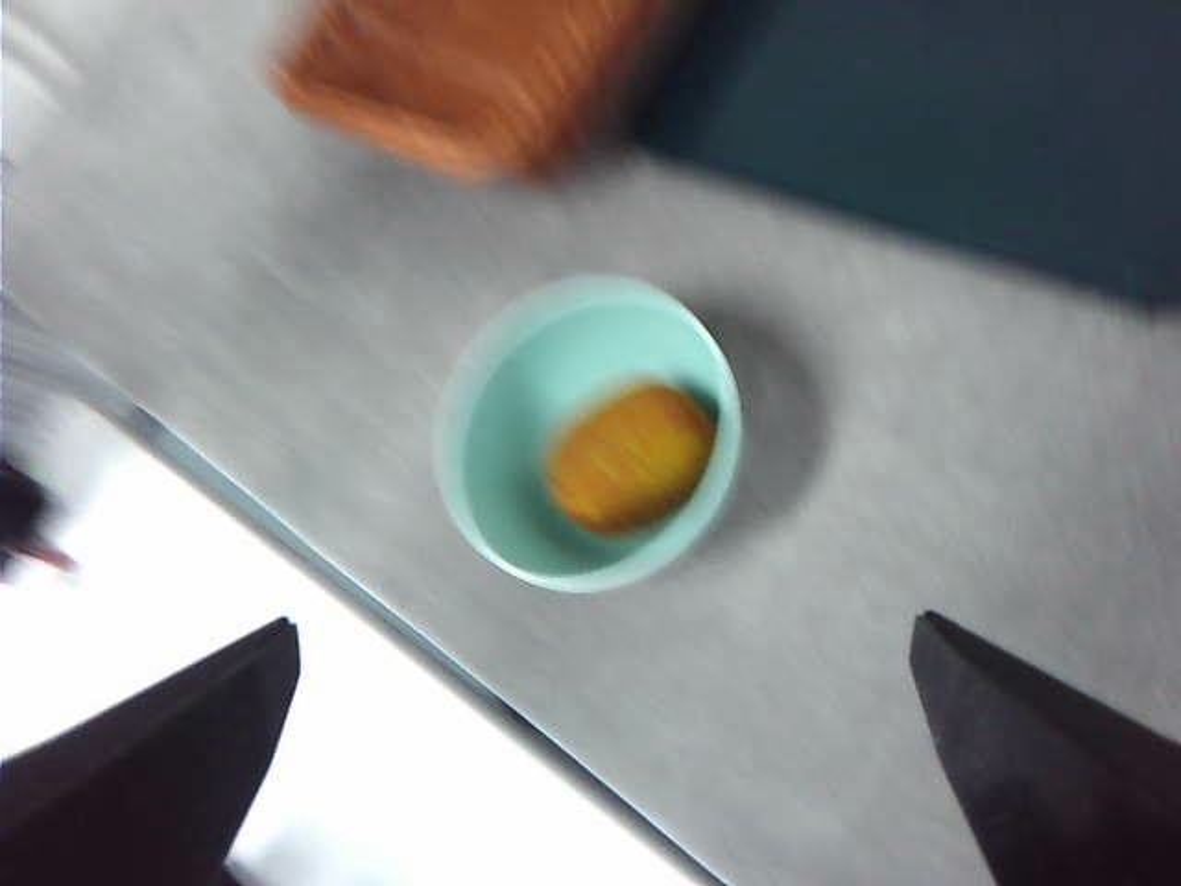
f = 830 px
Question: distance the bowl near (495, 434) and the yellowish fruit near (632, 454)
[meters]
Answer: Roughly 0.067 m in a straight line.

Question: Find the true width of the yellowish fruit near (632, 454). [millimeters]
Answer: Something like 67 mm.

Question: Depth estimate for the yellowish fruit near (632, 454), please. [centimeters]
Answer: 31.1 cm.

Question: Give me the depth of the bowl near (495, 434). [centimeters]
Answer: Depth: 34.6 cm.

